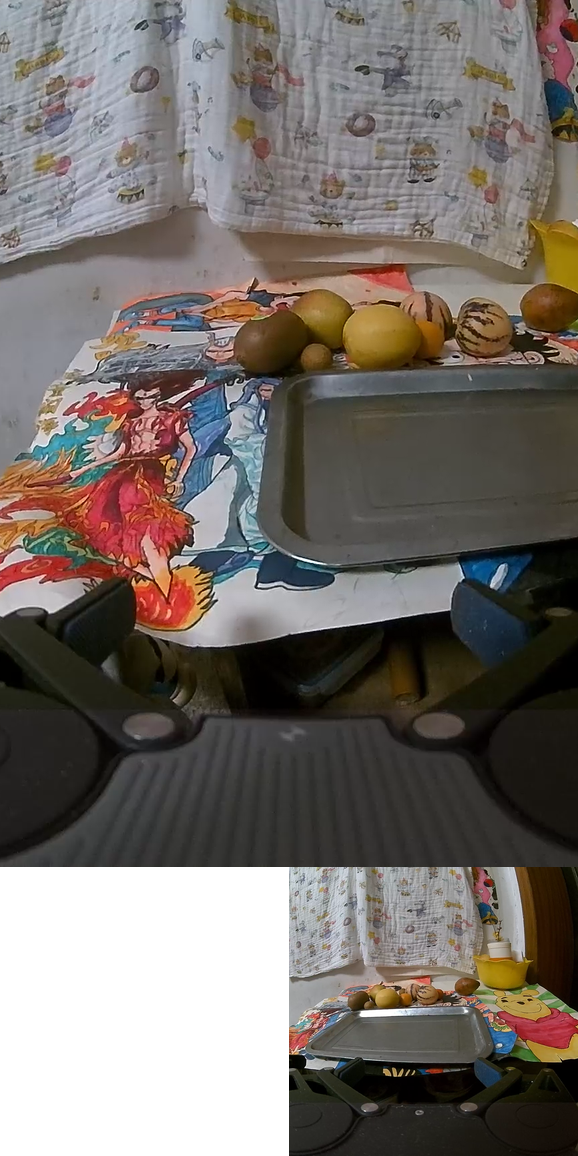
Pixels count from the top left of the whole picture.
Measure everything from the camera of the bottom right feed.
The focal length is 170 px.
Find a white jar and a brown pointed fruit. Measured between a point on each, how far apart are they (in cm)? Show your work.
White jar: pixel (499, 949), depth ≈ 46.4 cm
Brown pointed fruit: pixel (466, 986), depth ≈ 45.7 cm
Offset across the image ≈ 17.8 cm
Depth offset = 46.4 - 45.7 = 0.7 cm
Straight-line distance = √(offset across the image² + depth offset²) = √(17.8² + 0.7²) = 17.8 cm
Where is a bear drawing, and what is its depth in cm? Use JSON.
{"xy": [537, 1020], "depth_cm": 29.6}
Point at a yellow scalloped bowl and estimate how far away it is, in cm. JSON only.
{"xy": [501, 972], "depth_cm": 45.7}
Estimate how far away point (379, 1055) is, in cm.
22.6
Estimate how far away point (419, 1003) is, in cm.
45.5
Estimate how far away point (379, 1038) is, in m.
0.298
